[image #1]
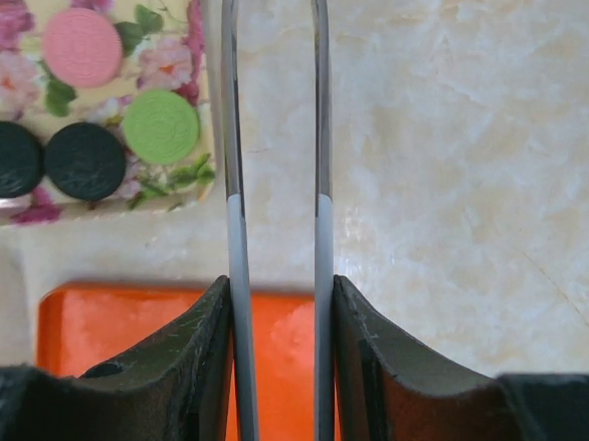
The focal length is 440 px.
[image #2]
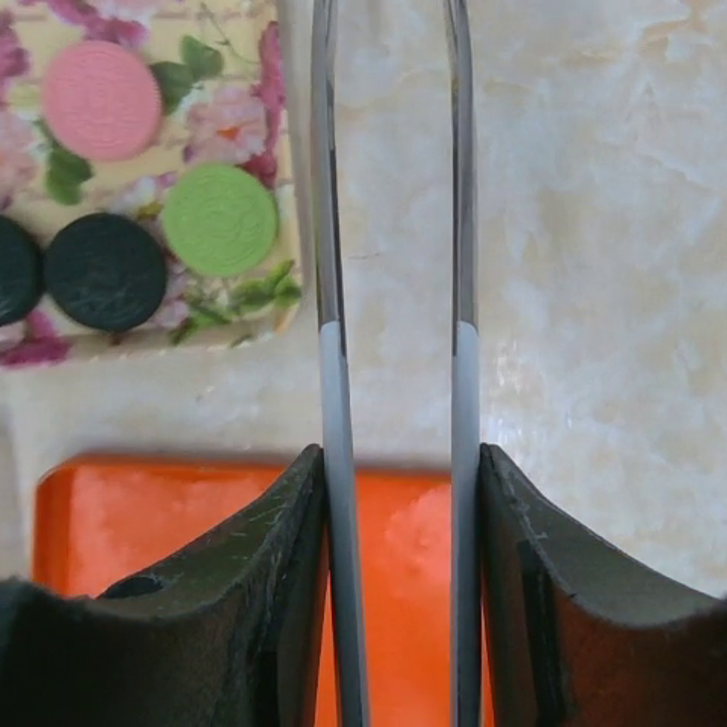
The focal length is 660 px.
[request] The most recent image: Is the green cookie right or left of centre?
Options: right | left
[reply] left
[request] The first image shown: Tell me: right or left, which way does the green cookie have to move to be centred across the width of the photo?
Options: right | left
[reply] right
